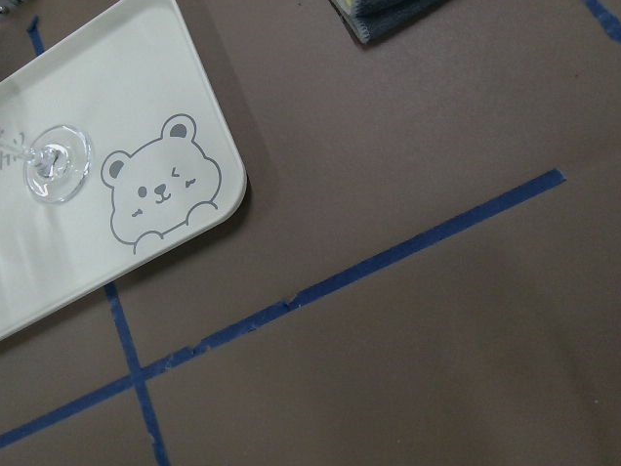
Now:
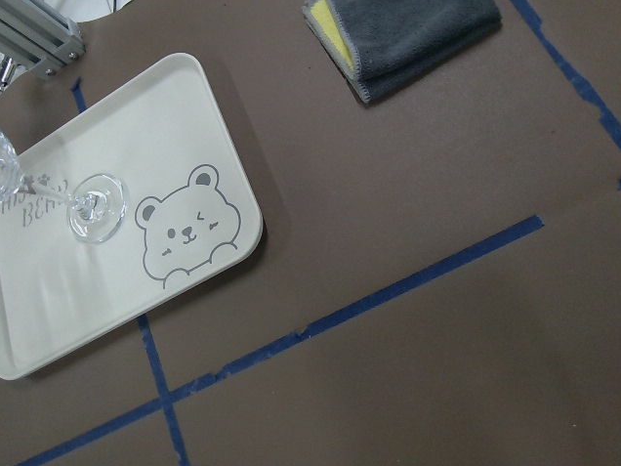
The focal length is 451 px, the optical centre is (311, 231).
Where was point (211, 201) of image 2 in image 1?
[187, 156]
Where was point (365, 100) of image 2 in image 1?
[364, 39]
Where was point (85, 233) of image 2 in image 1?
[44, 192]
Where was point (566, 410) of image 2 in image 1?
[586, 385]
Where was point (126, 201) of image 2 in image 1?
[91, 156]
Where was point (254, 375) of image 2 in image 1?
[237, 349]
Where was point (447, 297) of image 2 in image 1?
[455, 261]
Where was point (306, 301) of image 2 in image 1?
[295, 266]
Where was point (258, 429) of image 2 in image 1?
[241, 408]
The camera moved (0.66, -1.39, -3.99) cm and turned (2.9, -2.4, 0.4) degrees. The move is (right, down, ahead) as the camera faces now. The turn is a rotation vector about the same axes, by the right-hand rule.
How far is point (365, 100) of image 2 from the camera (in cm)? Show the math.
Match in image 1: (364, 39)
Lens distortion: small
With the camera's turn undone = (364, 39) rotated by (-2.9, 2.4, -0.4) degrees = (381, 64)
Disparity in y = 64 − 100 = -36 px
Pixels from centre = 64 − 231 = -167 px
Depth = (focal length × move down − pixels from centre × move ahead) ÷ disparity = (451 × (-1.39) − (-167) × (-3.99)) ÷ (-36) = (-626.89 − 666.33) ÷ (-36) = -1293.22 ÷ (-36) = 35.9 cm
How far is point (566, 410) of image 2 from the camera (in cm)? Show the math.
Match in image 1: (586, 385)
Lens distortion: small
With the camera's turn undone = (586, 385) rotated by (-2.9, 2.4, -0.4) degrees = (619, 414)
Disparity in x = 619 − 566 = 53 px
Pixels from centre = 619 − 311 = 308 px
Depth = (focal length × move right − pixels from centre × move ahead) ÷ disparity = (451 × 0.66 − 308 × (-3.99)) ÷ 53 = (297.66 − (-1228.92)) ÷ 53 = 1526.58 ÷ 53 = 28.8 cm
